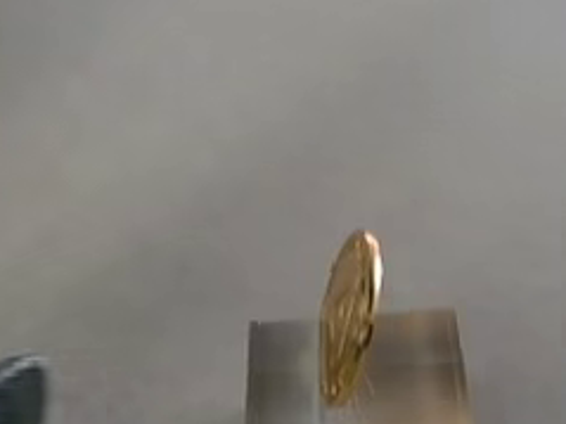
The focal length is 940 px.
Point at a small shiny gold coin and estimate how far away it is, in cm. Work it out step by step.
Location: (349, 304)
Edge pixels: (331, 406), (363, 231)
Apparent span = √((363 - 331)² + (406 - 231)²) = 178 px
True span ≈ 2.3 cm
Depth = focal length · true span / apparent span = 940 · 2.3 / 178 = 12.1 cm
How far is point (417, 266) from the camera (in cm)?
15.9
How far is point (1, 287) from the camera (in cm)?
16.9
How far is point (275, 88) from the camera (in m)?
0.200
